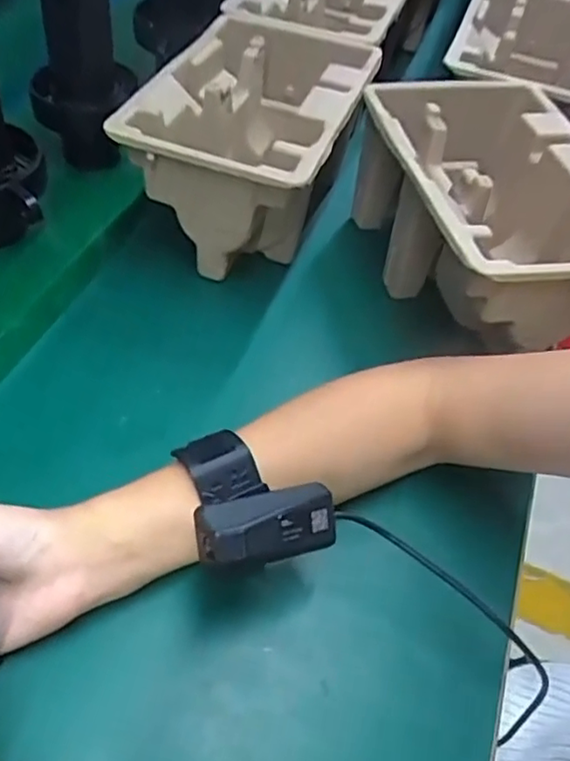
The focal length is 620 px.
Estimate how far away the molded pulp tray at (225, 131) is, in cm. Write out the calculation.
Opposite edges: (328, 32), (202, 276)
Physical size ≈ 22.8 cm
Size in pixels = √((328 − 202)² + (276 − 32)²) = 275 px
Distance from the camera = focal length × physical size ÷ size in pixels = 620 × 22.8 ÷ 275 = 51.4 cm
